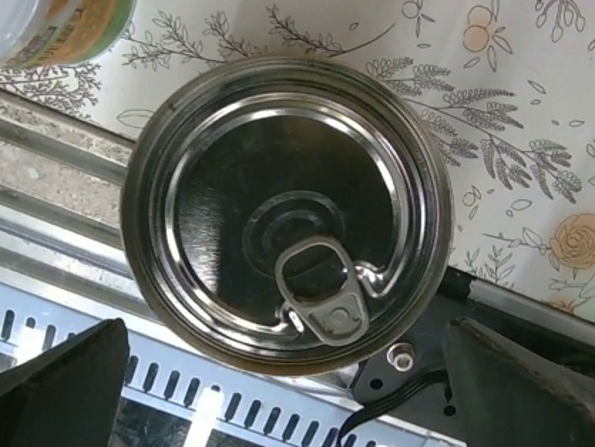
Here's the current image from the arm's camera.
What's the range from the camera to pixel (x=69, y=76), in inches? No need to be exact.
About 10 inches.
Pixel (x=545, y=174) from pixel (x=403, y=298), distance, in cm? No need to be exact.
14 centimetres or so.
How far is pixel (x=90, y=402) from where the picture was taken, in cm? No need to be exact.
Its depth is about 12 centimetres.
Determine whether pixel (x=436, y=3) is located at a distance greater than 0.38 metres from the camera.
No.
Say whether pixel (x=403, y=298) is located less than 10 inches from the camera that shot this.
Yes.
